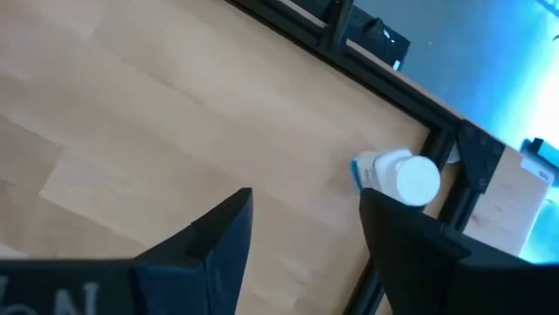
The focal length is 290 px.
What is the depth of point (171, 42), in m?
0.27
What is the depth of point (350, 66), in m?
0.28
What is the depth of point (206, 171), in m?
0.28
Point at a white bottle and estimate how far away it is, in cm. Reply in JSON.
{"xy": [395, 171], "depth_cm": 22.6}
